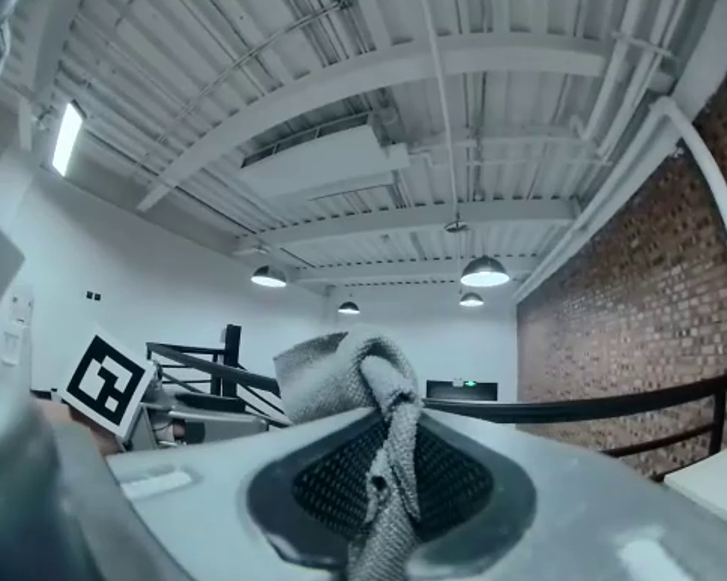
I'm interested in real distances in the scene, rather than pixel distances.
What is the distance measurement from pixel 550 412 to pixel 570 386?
108.55 inches

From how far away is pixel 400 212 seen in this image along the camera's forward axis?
9.788 ft

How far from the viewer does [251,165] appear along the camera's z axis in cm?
196.0

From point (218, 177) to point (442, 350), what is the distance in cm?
577.1

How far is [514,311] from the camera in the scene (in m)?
5.06

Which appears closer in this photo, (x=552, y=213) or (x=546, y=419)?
(x=546, y=419)

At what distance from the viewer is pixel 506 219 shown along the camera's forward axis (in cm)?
237.7

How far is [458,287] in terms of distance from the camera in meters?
5.79

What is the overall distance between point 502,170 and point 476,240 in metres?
1.79

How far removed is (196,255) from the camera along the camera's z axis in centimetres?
373.3

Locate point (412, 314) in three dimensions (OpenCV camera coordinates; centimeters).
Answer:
(132.5, 66.1, 607.7)

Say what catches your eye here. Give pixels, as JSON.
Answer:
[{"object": "cloth", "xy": [376, 481]}]

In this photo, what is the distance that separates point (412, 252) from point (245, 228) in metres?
3.26

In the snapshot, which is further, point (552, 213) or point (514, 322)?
point (514, 322)

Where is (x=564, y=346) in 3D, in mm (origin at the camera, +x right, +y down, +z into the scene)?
(2872, 804, 2481)

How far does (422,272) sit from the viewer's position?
4.82 m

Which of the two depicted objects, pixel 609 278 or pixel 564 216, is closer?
pixel 609 278

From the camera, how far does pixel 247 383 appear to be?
4.015ft
